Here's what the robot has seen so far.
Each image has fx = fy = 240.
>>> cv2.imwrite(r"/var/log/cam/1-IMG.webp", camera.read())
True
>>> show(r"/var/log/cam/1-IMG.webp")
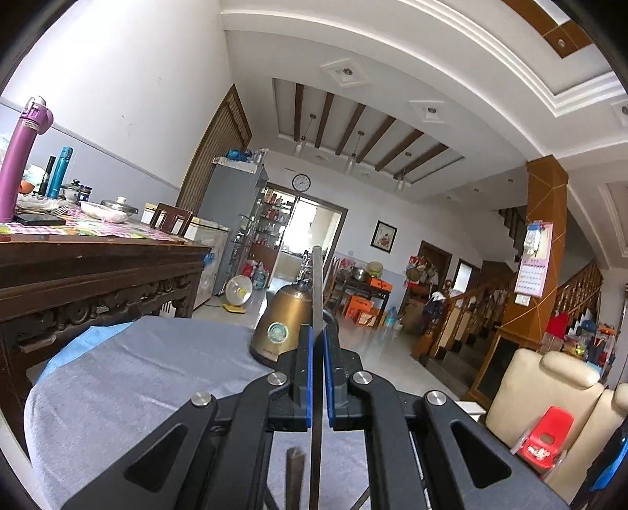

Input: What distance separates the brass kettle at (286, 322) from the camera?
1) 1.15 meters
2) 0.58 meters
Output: 2
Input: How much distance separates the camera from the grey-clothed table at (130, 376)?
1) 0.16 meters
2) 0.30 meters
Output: 2
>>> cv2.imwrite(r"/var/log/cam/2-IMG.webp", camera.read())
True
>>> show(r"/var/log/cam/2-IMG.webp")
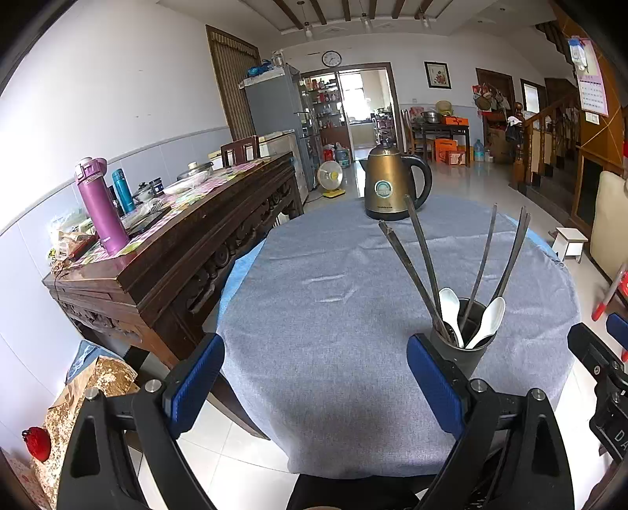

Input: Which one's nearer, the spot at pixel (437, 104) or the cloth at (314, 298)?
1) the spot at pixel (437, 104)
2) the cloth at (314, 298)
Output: 2
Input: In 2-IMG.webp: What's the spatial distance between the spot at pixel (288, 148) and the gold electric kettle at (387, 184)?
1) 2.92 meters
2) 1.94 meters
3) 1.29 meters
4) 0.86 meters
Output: 2
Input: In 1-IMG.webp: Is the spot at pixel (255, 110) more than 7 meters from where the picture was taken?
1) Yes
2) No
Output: 2
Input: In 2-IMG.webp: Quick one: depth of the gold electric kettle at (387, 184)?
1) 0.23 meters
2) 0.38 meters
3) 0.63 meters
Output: 3
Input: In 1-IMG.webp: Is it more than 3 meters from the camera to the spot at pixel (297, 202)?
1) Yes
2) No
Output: 1
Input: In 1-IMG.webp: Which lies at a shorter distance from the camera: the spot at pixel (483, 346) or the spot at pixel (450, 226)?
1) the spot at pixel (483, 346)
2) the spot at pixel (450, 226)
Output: 1
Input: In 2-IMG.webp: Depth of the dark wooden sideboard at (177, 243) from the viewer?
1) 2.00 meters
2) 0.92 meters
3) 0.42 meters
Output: 3
